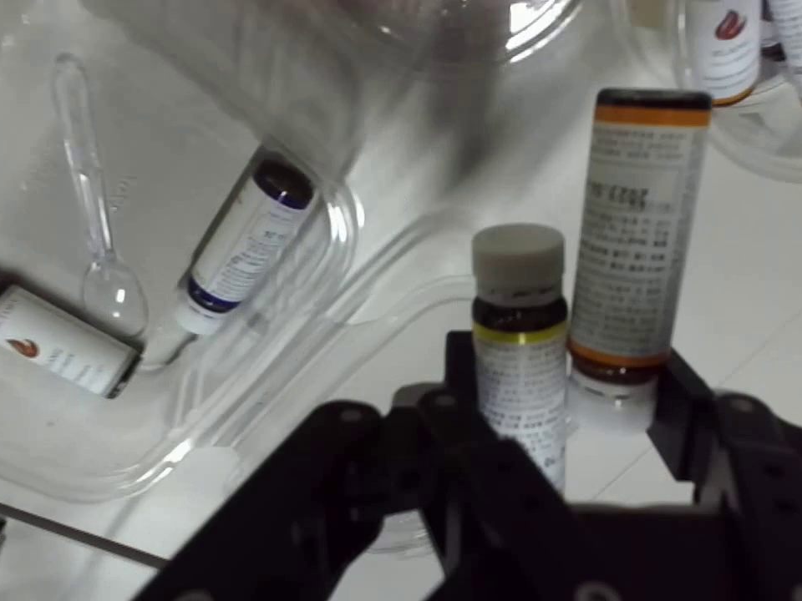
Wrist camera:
The physical length of the orange-banded bottle at 650,122 comes to roughly 81 mm.
To fit around the orange-banded bottle at 650,122, the fingers should spread 24 mm.
Seen from the camera, the orange-banded bottle at 650,122 lies at a depth of 126 mm.
